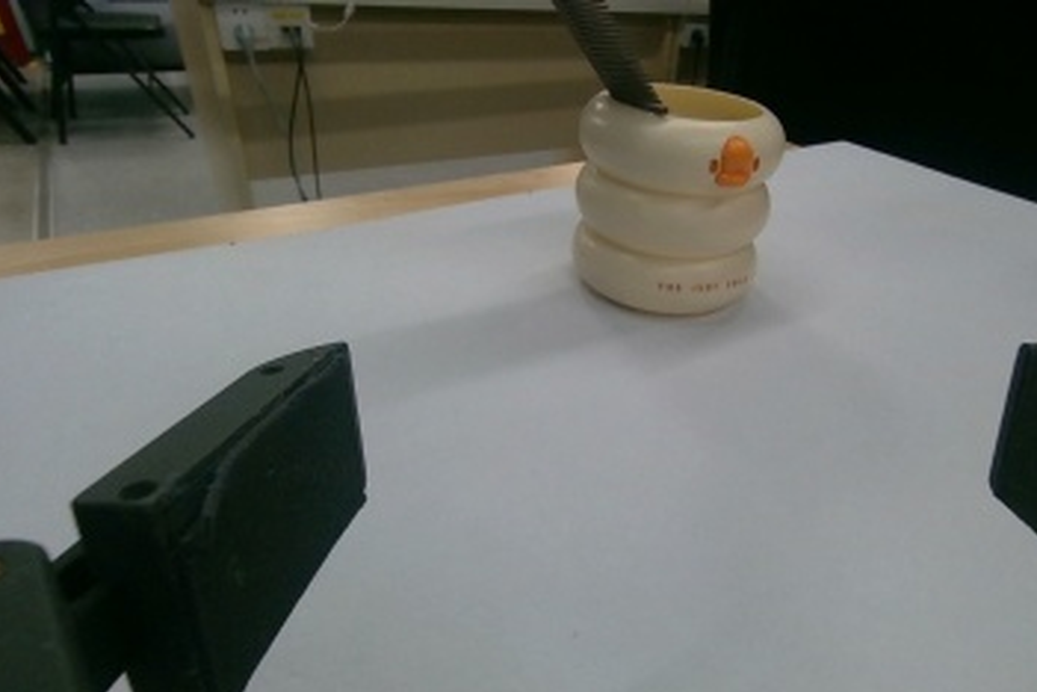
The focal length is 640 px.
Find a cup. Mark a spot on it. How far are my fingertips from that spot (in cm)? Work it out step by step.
Where the fingertips would meet: at (665, 366), depth ~ 11.2 cm
Cup: at (672, 199), depth ~ 30.4 cm
Ahead = object depth - fingertip depth = 30.4 - 11.2 = 19.2 cm
Right of the fingertips ~ 2.0 cm
Down from the fingertips ~ -7.6 cm
Total distance = sqrt(ahead**2 + right**2 + down**2) = sqrt(19.2**2 + 2.0**2 + (-7.6)**2) = 20.7 cm
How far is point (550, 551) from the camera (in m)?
0.210
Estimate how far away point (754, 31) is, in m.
1.486
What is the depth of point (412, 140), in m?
1.592
